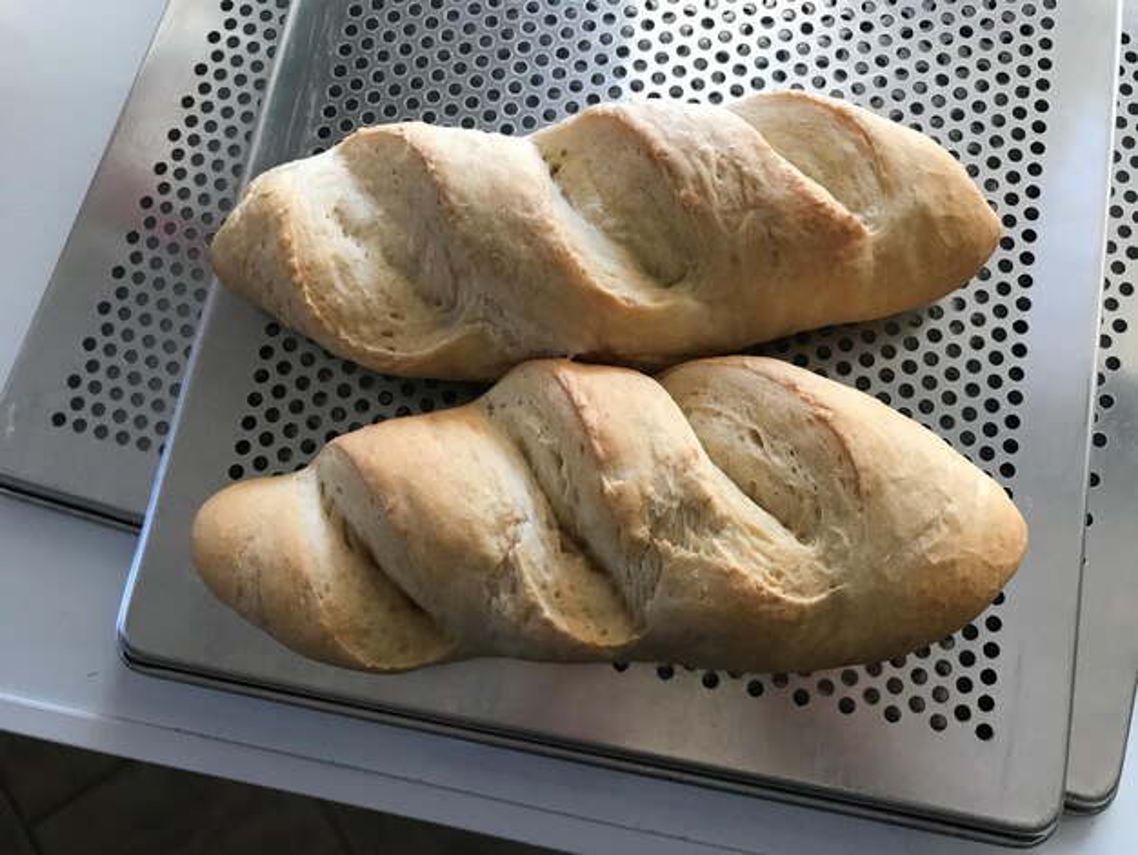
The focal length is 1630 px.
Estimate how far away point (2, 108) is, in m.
0.720
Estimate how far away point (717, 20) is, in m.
0.668
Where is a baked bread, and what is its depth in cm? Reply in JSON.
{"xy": [622, 524], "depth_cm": 54.2}
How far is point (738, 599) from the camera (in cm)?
53.7
